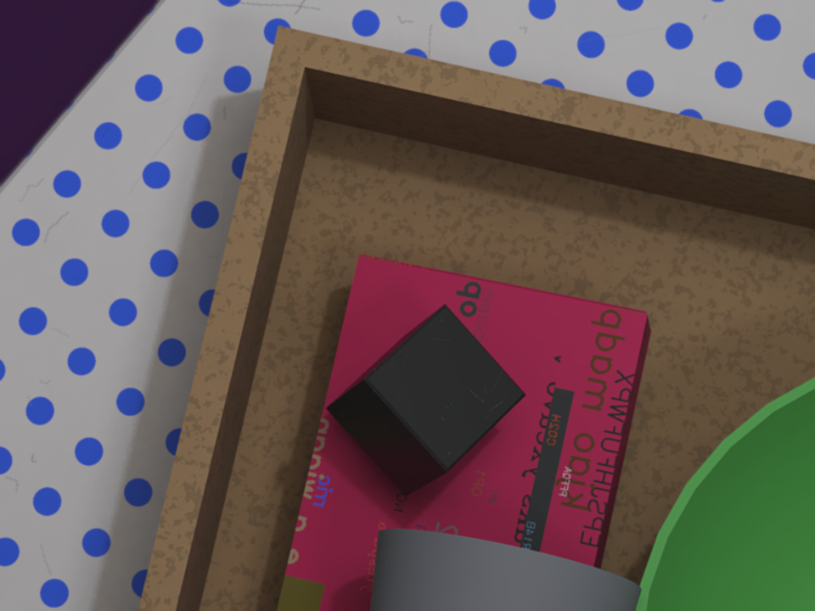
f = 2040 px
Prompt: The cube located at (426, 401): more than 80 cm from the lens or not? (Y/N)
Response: N

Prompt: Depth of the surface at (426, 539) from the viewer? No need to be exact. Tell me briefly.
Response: It's roughly 55 cm from the lens.

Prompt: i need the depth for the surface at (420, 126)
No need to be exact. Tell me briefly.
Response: 65 cm from the camera.

